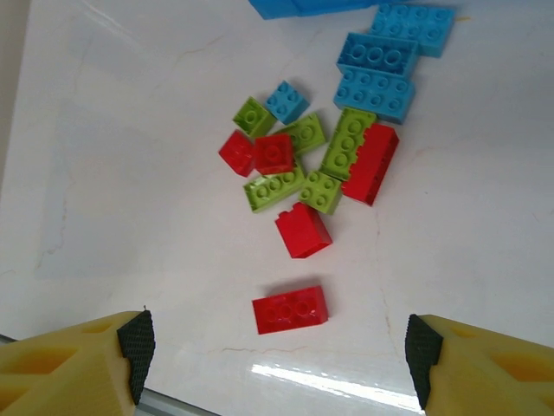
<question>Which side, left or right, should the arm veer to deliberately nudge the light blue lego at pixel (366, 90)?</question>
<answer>Right.</answer>
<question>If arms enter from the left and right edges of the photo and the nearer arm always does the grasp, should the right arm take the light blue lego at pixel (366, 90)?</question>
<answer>Yes.</answer>
